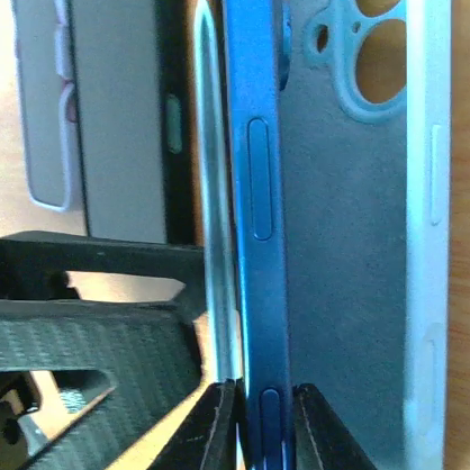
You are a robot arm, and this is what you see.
1. left/right + up/down from the gripper's centerline to the blue phone seen at (254, 16)
[1] 0.002 m to the left / 0.075 m up
[2] 0.002 m to the left / 0.075 m down
[1] 0.002 m to the left / 0.075 m up
2. Measured only along the gripper's pointing direction, how far away from the fingertips is the blue phone seen at (254, 16)?
0.008 m.
